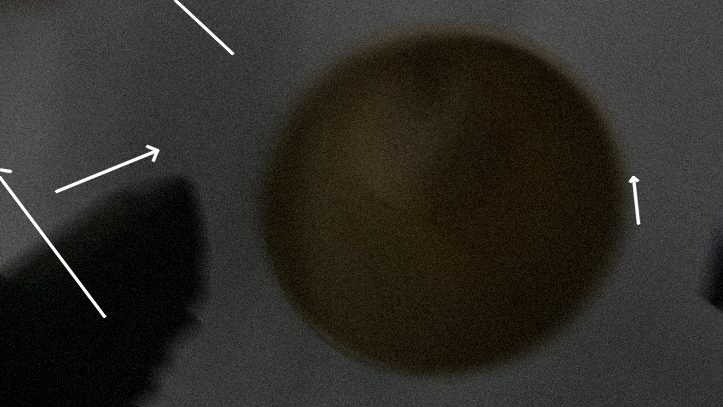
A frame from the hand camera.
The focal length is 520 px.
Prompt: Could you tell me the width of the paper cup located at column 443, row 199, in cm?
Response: 7.1 centimetres

